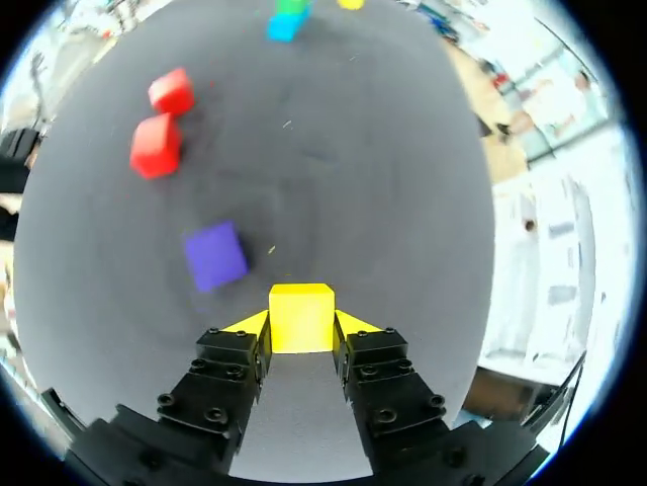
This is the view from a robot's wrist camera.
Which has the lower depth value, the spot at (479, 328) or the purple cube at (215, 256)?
the purple cube at (215, 256)
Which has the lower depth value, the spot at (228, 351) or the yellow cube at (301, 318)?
the spot at (228, 351)
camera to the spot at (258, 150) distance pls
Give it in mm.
154 mm
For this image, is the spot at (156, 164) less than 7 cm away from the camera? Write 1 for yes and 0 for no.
0
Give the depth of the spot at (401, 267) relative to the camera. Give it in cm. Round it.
17 cm
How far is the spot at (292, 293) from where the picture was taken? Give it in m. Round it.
0.11 m
